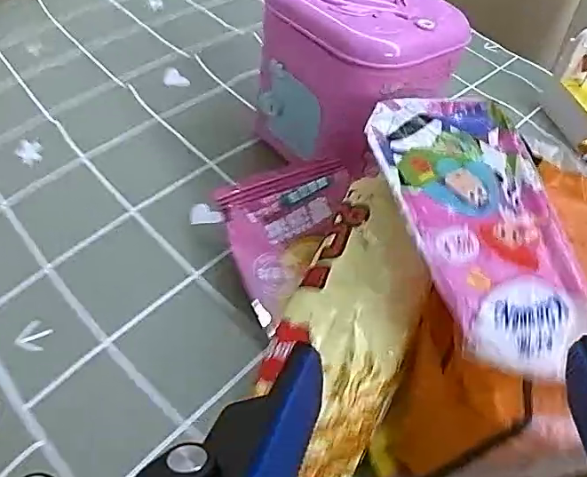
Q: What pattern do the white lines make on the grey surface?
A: A grid of squares
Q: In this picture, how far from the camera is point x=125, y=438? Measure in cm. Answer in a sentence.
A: In this image, the depth of point x=125, y=438 is roughly 18.4cm.
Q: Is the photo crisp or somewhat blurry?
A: Somewhat blurry
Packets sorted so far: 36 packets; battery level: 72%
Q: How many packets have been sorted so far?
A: 36 packets
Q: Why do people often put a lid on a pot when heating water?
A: A lid traps heat and steam, so the water boils sooner.
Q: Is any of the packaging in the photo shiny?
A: Yes, it is.
